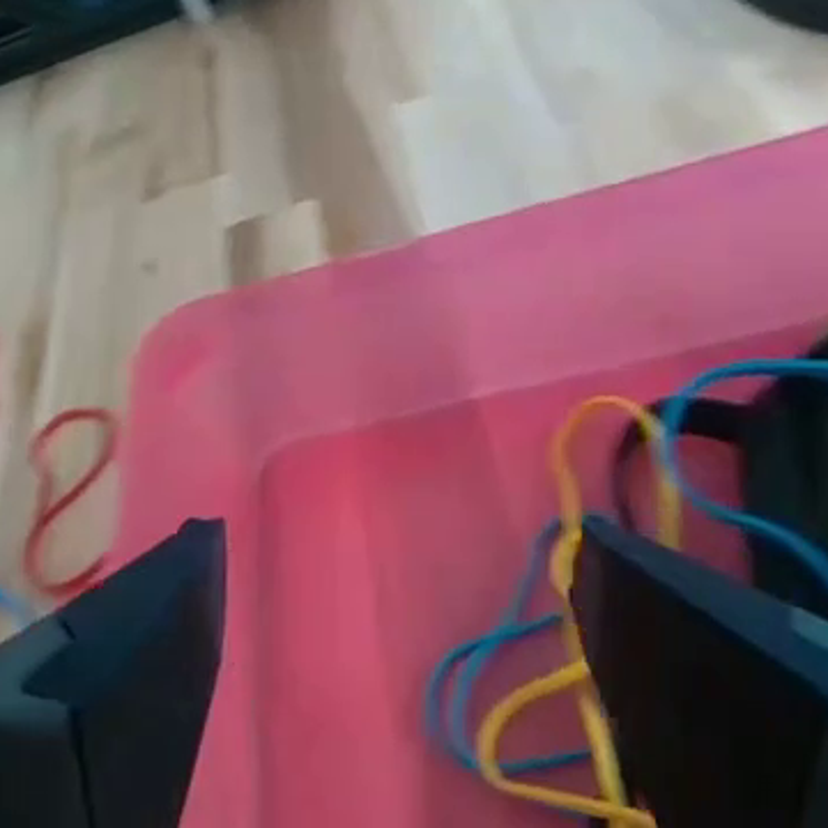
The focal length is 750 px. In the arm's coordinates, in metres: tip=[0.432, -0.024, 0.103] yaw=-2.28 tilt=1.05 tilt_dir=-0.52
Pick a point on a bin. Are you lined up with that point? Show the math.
Bin: pixel (348, 573)
Where the gripper would land if lowered vertically: (512, 738)
Gap right in the picture ≈ -0.043 m
Gap up in the picture ≈ 0.051 m
Picture right, in the arm's axes = (cos(yaw), sin(yaw)) = (cos(-2.28), sin(-2.28)) = (-0.651, -0.759)
Picture up, in the arm's axes = (-sin(yaw), cos(yaw)) = (0.759, -0.651)
Move = gap right × picture right + gap up × picture up = -0.043 × (-0.651, -0.759) + 0.051 × (0.759, -0.651) = (0.067, -0.001) m
Goal = tip + move = (0.432, -0.024) + (0.067, -0.001) = (0.499, -0.025) m
Length of the move = √(0.067² + (-0.001)²) = 0.067 m
Lined up (within 0.02 m)? 0.067 ≥ 0.02, so no
